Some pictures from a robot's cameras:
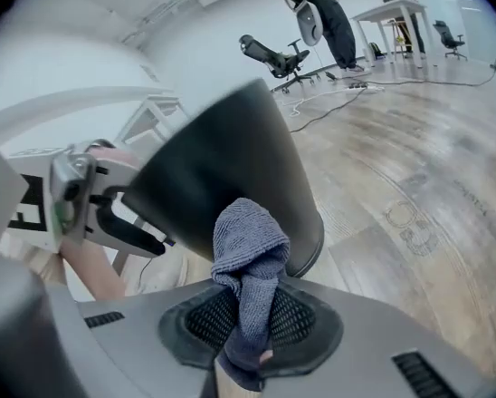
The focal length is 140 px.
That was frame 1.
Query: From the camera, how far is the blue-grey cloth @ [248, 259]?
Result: about 3.1 inches
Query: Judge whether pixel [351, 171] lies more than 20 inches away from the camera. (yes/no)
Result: no
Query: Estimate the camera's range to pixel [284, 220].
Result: about 5.3 inches
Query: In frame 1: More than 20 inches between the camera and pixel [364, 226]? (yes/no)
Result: no
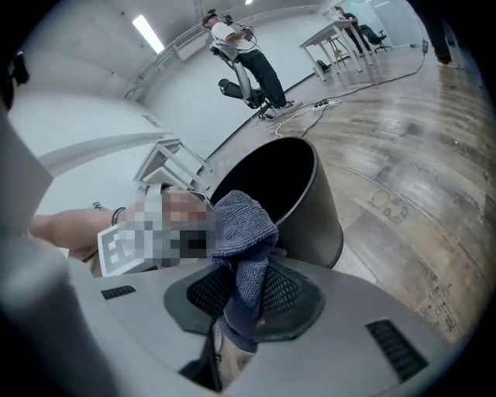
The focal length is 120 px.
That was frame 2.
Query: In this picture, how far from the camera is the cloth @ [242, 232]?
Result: about 3.4 inches
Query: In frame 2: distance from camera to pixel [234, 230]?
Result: about 3.5 inches
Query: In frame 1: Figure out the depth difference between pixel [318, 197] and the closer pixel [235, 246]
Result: about 8.2 inches
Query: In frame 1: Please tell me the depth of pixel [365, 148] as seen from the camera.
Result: about 12.0 inches
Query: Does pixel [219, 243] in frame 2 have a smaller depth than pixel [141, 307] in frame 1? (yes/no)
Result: no
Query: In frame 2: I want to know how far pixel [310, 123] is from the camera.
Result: about 27.5 inches
